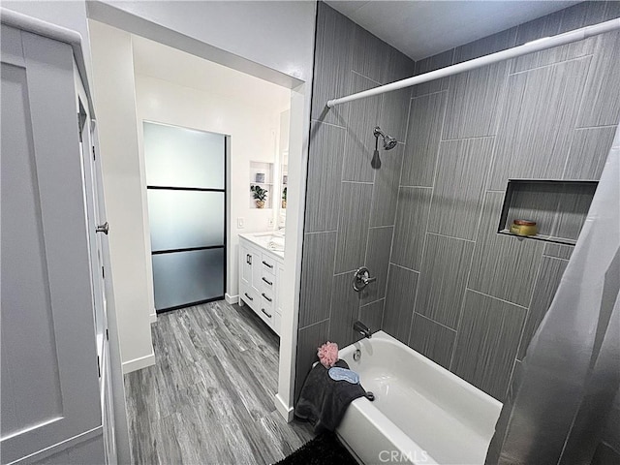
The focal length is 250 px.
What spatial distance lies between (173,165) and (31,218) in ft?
8.53

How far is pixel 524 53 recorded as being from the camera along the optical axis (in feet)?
2.68

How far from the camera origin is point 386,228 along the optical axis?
2.01 m

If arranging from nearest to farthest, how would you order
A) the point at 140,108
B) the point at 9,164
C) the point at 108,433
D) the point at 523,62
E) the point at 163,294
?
the point at 9,164, the point at 108,433, the point at 523,62, the point at 140,108, the point at 163,294

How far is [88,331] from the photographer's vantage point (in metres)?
0.58

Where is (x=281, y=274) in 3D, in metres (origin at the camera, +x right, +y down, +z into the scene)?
(-0.27, 0.40, 2.39)

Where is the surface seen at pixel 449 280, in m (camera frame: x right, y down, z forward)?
(0.97, 0.33, 1.76)

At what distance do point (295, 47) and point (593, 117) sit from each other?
1.47 metres

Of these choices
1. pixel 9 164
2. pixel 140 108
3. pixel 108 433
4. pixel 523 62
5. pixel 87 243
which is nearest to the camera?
pixel 9 164

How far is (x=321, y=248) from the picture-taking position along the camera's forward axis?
164 centimetres

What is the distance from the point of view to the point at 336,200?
5.38 feet

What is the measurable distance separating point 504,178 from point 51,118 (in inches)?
75.8

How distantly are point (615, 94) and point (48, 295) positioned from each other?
2155mm

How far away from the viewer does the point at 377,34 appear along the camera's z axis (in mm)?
1585

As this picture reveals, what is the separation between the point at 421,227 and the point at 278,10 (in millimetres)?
1588

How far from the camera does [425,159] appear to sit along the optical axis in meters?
1.85

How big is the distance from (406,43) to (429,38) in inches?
5.6

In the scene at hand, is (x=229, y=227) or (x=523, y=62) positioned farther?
(x=229, y=227)

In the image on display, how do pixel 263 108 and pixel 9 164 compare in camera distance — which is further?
pixel 263 108

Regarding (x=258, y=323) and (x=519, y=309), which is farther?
(x=258, y=323)

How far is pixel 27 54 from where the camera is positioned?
1.52 ft

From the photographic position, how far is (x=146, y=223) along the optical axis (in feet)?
8.48

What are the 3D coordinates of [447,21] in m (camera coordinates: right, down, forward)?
(0.77, -1.18, 1.41)
